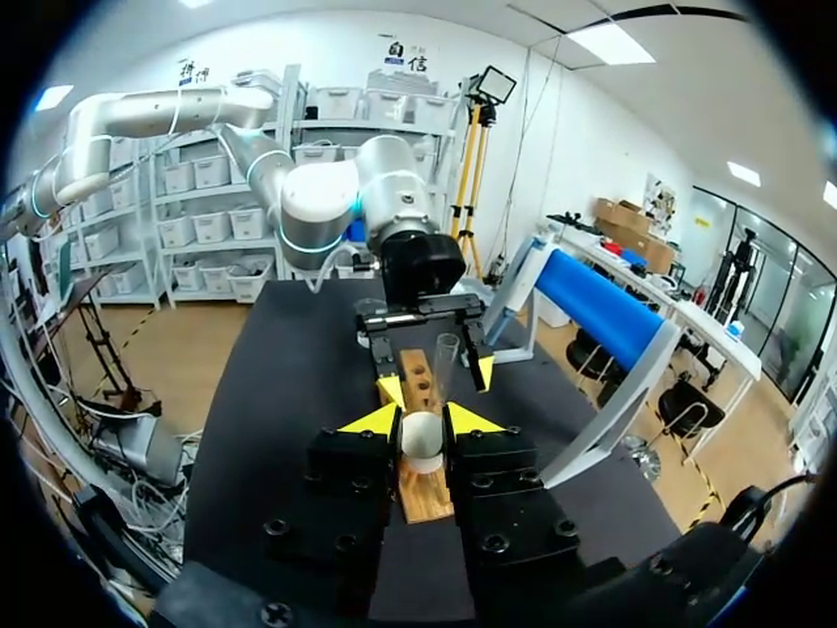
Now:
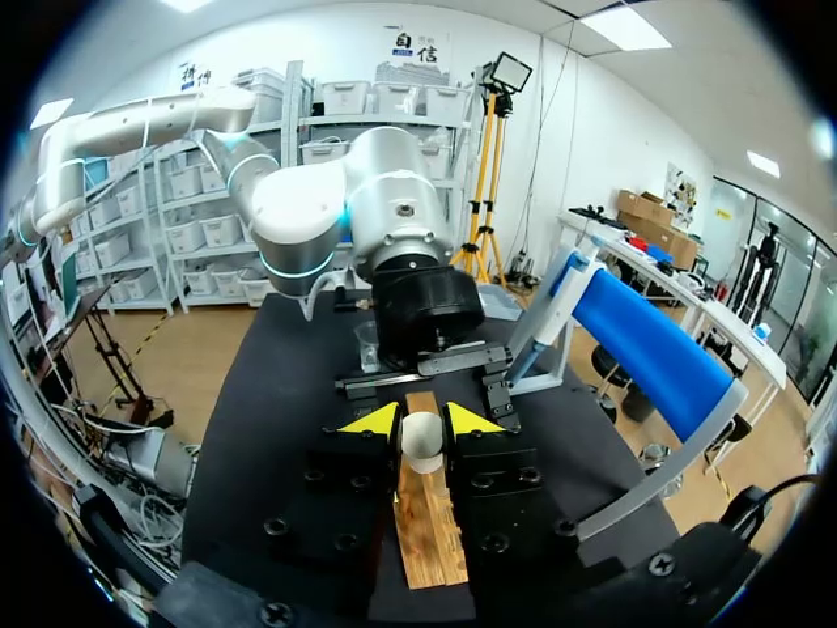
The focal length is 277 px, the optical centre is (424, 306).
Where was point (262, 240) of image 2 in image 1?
[289, 218]
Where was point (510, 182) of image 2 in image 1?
[491, 189]
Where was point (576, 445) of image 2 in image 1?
[547, 405]
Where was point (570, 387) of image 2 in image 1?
[541, 361]
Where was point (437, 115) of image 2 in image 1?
[424, 123]
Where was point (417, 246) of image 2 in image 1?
[416, 225]
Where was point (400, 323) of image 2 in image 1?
[410, 264]
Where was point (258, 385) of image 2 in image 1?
[263, 354]
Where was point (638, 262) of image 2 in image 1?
[613, 265]
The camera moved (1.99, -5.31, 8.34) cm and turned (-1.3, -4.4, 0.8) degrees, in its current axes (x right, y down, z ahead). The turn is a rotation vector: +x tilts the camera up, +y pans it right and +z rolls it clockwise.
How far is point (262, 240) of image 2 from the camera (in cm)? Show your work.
Match in image 1: (289, 218)
Lens distortion: too large to triangulate
Depth ≈ 24.7 cm
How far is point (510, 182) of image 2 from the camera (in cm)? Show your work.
Match in image 1: (491, 189)
Lens distortion: too large to triangulate
Depth ≈ 226.7 cm
